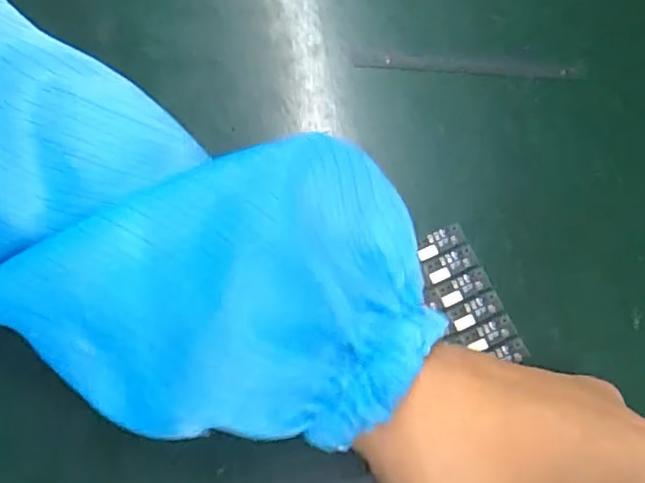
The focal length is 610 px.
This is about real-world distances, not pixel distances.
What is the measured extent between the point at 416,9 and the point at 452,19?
16 mm

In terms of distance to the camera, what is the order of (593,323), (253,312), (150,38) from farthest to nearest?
(150,38), (593,323), (253,312)

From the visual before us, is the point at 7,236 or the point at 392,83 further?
the point at 392,83

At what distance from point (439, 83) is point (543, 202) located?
67 mm

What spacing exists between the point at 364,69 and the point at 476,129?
54 mm

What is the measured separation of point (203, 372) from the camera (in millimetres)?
145

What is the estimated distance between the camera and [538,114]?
261 millimetres

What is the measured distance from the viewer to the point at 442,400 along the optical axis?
0.530 ft

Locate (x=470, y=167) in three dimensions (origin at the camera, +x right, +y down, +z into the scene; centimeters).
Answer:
(6.2, -3.1, 25.8)

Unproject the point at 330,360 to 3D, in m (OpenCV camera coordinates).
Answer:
(0.002, 0.029, 0.150)

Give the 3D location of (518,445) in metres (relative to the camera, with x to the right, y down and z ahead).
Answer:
(0.051, 0.053, 0.159)

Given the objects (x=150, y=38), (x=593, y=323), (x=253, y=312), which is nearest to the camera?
(x=253, y=312)

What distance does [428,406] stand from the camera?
160 millimetres

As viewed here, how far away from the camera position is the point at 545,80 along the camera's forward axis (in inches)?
10.37

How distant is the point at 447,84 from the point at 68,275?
0.178 meters

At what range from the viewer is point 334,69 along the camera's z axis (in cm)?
26.8

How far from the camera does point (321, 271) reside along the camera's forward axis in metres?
0.154

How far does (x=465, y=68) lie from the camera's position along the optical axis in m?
0.265

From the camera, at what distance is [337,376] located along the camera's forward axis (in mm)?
149

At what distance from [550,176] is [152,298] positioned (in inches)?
6.95

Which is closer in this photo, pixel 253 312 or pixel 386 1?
pixel 253 312

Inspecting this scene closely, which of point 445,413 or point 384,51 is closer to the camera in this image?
point 445,413

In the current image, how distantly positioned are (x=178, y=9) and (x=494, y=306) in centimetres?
18.5
